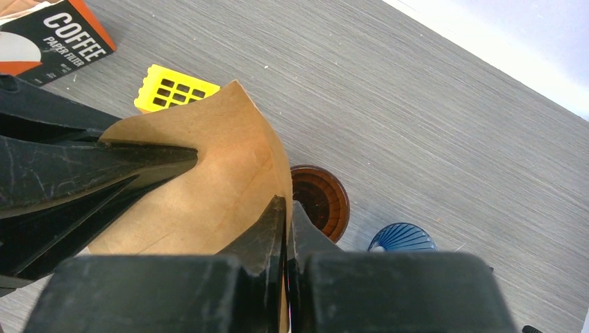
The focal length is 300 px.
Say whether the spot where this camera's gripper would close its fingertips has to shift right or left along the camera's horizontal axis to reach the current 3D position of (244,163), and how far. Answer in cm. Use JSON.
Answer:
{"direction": "left", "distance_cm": 2.1}

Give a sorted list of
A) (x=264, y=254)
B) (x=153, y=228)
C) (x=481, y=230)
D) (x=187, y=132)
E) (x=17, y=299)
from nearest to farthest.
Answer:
1. (x=264, y=254)
2. (x=187, y=132)
3. (x=153, y=228)
4. (x=17, y=299)
5. (x=481, y=230)

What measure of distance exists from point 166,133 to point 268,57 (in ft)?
1.237

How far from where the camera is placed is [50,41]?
34.9 centimetres

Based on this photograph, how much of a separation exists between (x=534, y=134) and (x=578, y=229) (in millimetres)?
171

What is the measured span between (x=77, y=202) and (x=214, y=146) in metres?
0.061

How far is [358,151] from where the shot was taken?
46.2 cm

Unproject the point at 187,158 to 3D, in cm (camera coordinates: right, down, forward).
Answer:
(-4.8, -0.5, 13.9)

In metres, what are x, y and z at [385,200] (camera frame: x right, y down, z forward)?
(0.143, 0.047, 0.457)

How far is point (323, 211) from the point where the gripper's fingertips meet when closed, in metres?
0.261

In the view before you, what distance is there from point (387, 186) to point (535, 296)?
0.293 metres

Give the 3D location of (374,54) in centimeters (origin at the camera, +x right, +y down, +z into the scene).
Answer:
(13.6, -19.0, 49.0)

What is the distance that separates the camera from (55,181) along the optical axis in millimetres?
77

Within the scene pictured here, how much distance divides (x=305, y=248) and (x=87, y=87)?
1.532 feet

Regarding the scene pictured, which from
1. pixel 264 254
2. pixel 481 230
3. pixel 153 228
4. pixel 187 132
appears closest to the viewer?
pixel 264 254

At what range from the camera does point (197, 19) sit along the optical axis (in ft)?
1.503

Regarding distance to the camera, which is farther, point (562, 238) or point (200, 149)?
point (562, 238)

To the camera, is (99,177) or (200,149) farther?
(200,149)

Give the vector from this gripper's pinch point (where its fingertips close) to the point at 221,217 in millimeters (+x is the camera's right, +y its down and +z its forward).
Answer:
(-34, 7, 11)

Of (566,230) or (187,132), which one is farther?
(566,230)

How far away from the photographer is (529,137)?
19.95 inches

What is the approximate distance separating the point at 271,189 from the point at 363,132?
0.347m

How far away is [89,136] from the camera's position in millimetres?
95

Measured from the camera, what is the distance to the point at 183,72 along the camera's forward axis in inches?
17.45

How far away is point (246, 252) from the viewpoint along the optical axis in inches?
3.22

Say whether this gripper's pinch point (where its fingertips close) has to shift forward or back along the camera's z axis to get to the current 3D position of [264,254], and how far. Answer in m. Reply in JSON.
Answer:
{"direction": "back", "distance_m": 0.068}

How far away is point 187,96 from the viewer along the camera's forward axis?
405 millimetres
